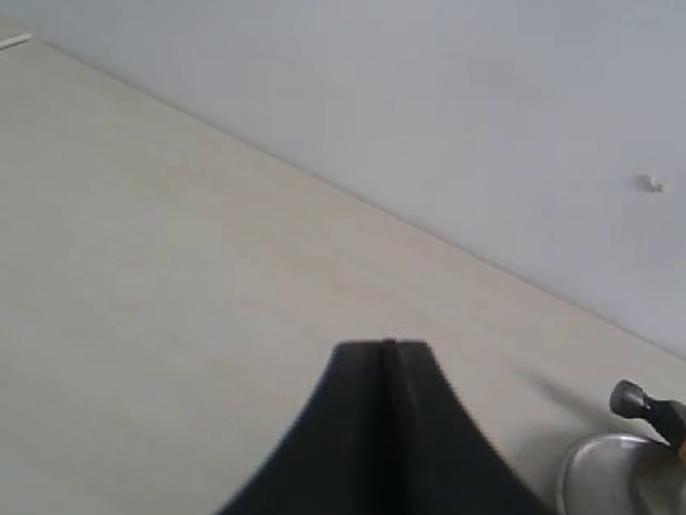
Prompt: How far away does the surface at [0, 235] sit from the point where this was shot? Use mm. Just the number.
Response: 477

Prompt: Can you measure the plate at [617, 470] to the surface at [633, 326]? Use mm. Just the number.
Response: 205

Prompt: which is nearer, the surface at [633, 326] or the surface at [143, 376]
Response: surface at [143, 376]

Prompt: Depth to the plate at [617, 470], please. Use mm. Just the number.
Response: 510

